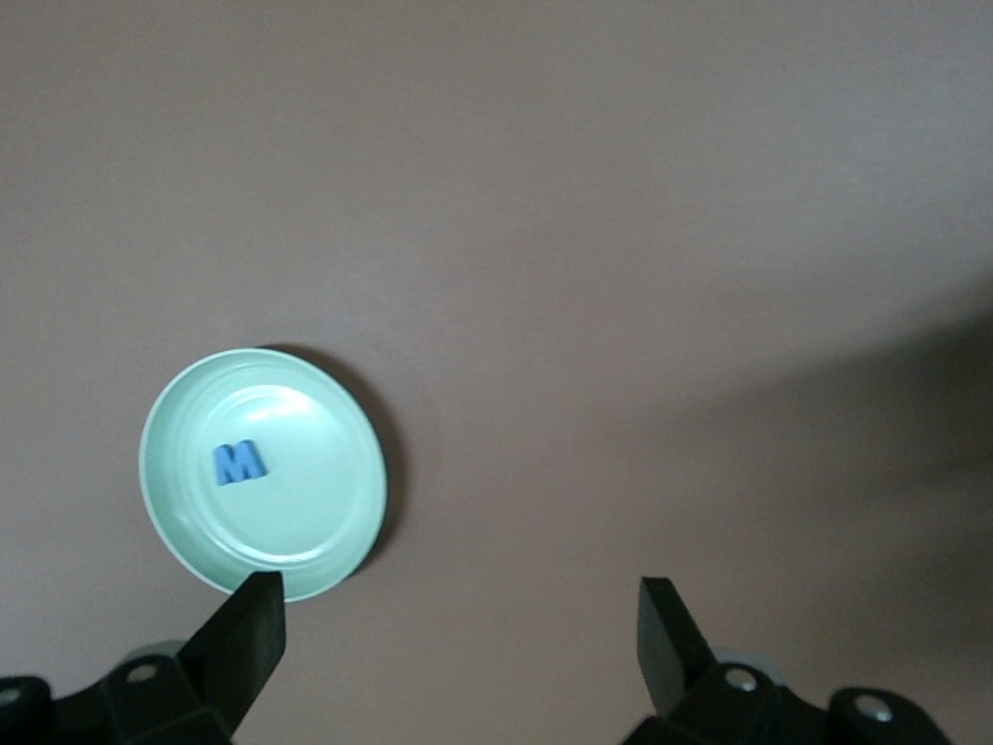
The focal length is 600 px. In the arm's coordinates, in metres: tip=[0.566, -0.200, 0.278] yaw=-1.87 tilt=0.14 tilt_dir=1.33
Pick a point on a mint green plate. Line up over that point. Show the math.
Mint green plate: at (290, 503)
Spot straight below the gripper: (541, 425)
Offset right in the picture ≈ -0.198 m
Offset up in the picture ≈ -0.063 m
Picture right, in the arm's axes = (cos(yaw), sin(yaw)) = (cos(-1.87), sin(-1.87)) = (-0.295, -0.956)
Picture up, in the arm's axes = (-sin(yaw), cos(yaw)) = (0.956, -0.295)
Move = offset right · picture right + offset up · picture up = -0.198 · (-0.295, -0.956) + (-0.063) · (0.956, -0.295) = (-0.002, 0.208) m
New position = tip + move = (0.566, -0.200) + (-0.002, 0.208) = (0.564, 0.008) m
Distance to move = √((-0.002)² + 0.208²) = 0.208 m
Already lined up (within 0.02 m)? 0.208 ≥ 0.02, so no
